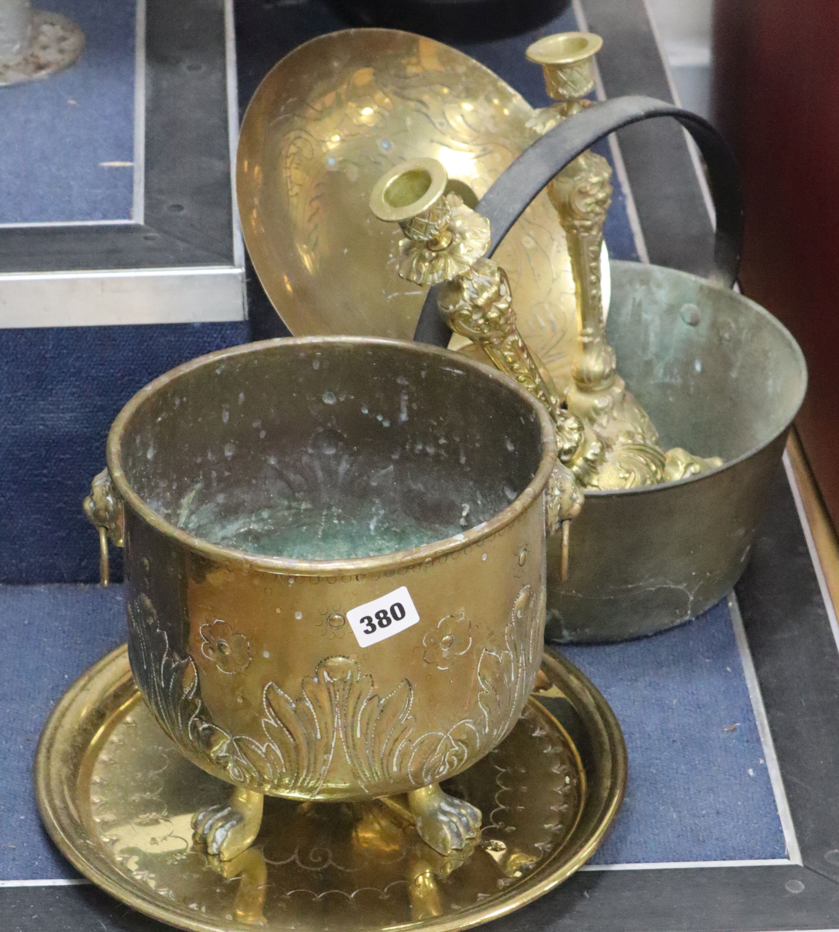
am i right that the brass candlestick at (583, 253) is further from camera than the brass planter at (289, 617)
(yes/no) Answer: Yes.
what is distance of the surface at (105, 111) to the camera Answer: 4.6 feet.
does the lion paw foot at (444, 819) sit further than 2.9 feet away from the lens
(yes/no) Answer: Yes.
Check whether the surface at (216, 200) lies at a greater depth than the surface at (384, 764). (yes/no) Answer: Yes.
The lion paw foot at (444, 819) and the brass planter at (289, 617): distance? Answer: 0.6 feet.
Estimate how far from the lens the surface at (115, 81) is. Answer: 4.7 feet.
Determine the distance from the brass candlestick at (583, 253) to the surface at (384, 764). Answer: 1.3 feet.
Determine the distance from the surface at (216, 200) to the surface at (115, 81). Answer: 0.5 feet.
